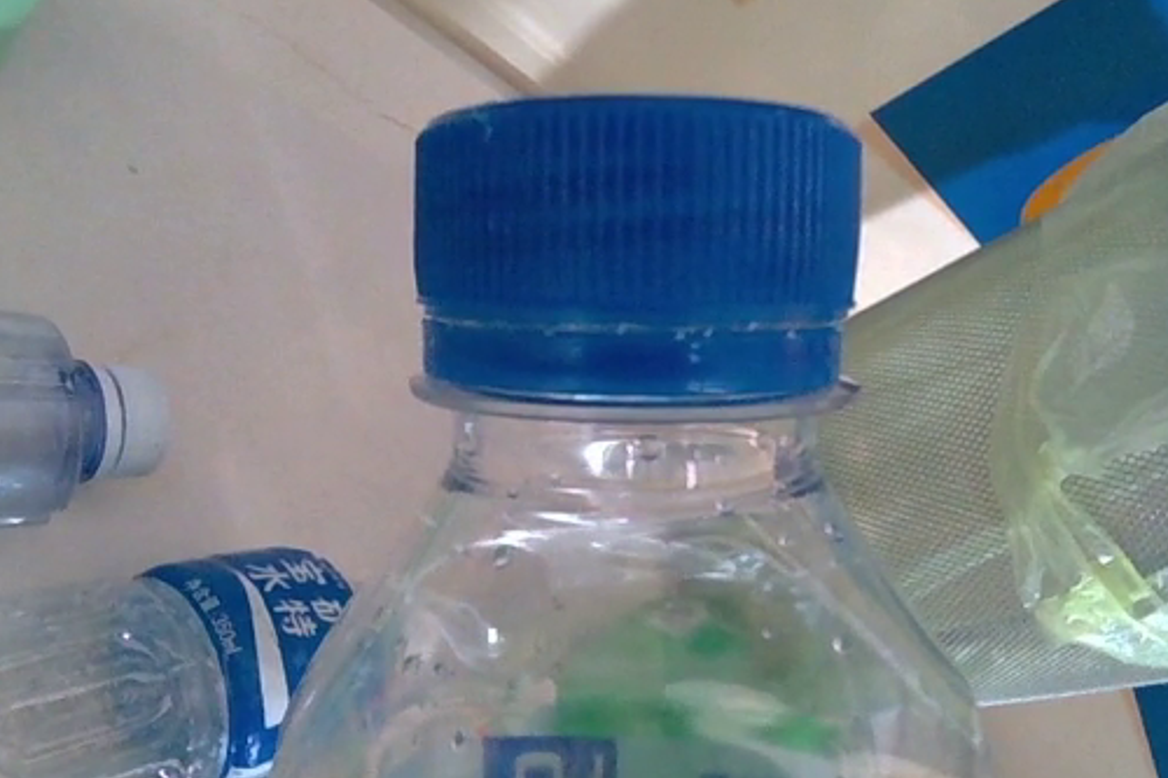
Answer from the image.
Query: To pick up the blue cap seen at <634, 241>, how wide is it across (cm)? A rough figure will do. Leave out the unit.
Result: 2
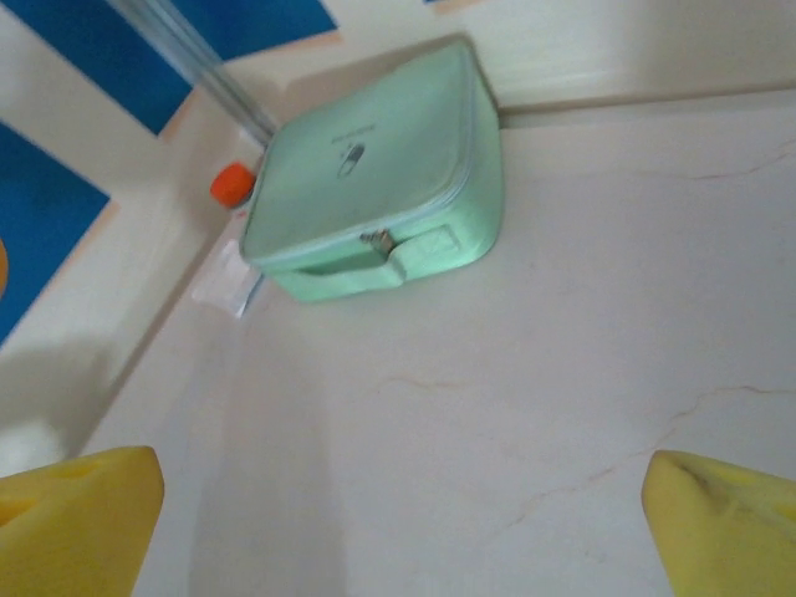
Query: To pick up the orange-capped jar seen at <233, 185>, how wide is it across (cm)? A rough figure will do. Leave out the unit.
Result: 5
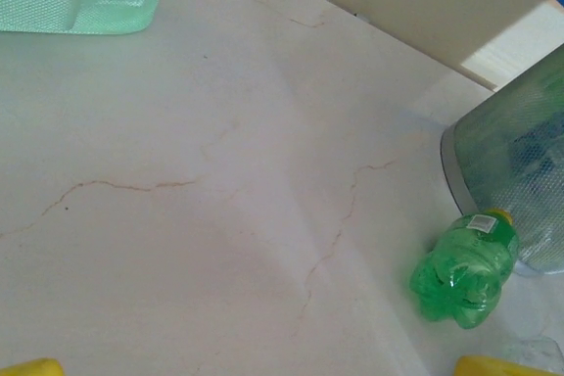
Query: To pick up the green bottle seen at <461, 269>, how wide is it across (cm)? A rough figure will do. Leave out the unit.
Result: 6
